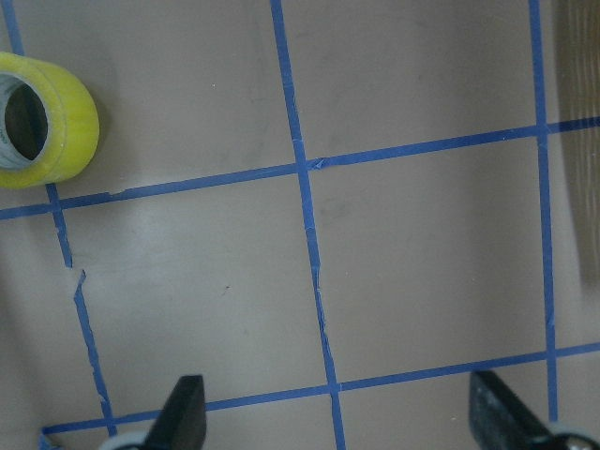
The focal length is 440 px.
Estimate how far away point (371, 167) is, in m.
0.428
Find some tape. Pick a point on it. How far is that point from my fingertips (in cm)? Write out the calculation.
Where the fingertips would meet: at (334, 382), depth ≈ 16.0 cm
Tape: at (49, 116), depth ≈ 36.7 cm
Forward = object depth - fingertip depth = 36.7 - 16.0 = 20.7 cm
Right of the fingertips ≈ -22.5 cm
Down from the fingertips ≈ -14.9 cm
Straight-line distance = sqrt(forward^2 + right^2 + down^2) = sqrt(20.7^2 + (-22.5)^2 + (-14.9)^2) = 34.0 cm
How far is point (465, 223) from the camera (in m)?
0.440
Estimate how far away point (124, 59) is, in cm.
40.6
